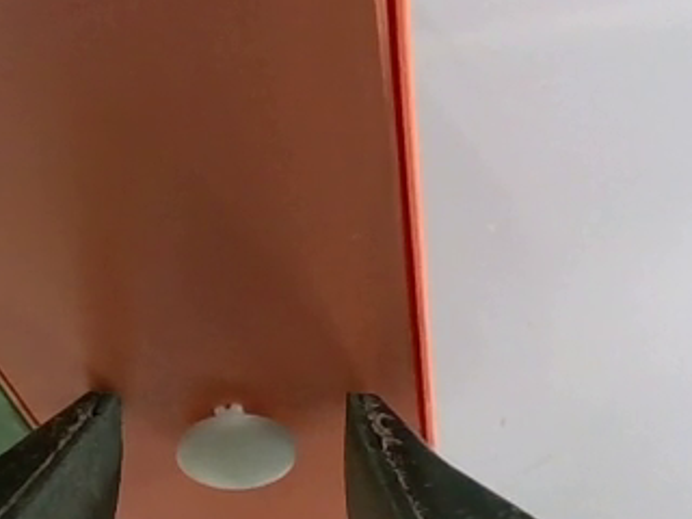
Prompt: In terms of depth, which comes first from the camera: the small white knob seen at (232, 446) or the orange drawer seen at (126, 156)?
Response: The orange drawer is closer to the camera.

